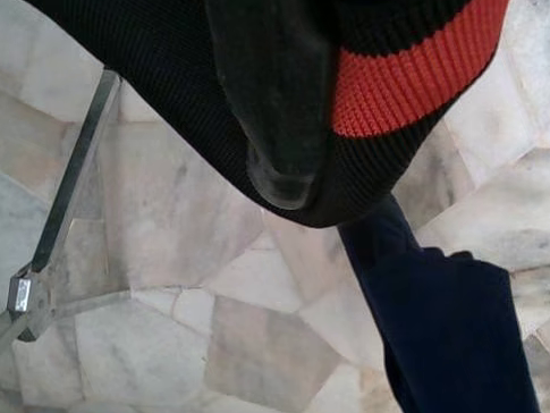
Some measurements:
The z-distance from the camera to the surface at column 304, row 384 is 93 cm.
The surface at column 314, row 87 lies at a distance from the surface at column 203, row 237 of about 75 cm.
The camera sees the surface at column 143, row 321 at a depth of 88 cm.
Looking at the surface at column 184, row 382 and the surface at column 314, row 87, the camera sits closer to the surface at column 314, row 87.
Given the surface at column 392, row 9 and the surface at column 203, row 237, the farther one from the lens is the surface at column 203, row 237.
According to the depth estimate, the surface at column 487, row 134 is 70 cm from the camera.
